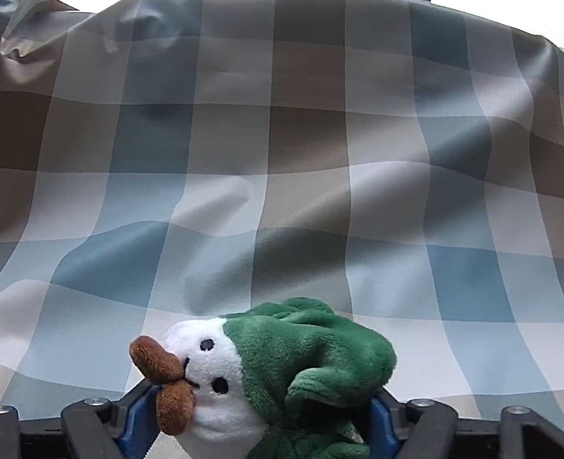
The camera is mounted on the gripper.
Report the depth value at the point at column 369, row 49. (in centimeters) Answer in a sentence. Answer: The camera is 36.0 cm from the point at column 369, row 49.
the point at column 310, row 162 vs the point at column 177, row 285, which is further away
Answer in a sentence. Answer: That would be the point at column 310, row 162.
the depth at the point at column 183, row 138? (in centimeters) Tell me briefly. Answer: Maybe 33.9 cm.
Give the 3D distance separating the point at column 369, row 49 and the point at column 310, row 162. (in centimeters) Tell me briefly. Answer: approx 12.5 cm
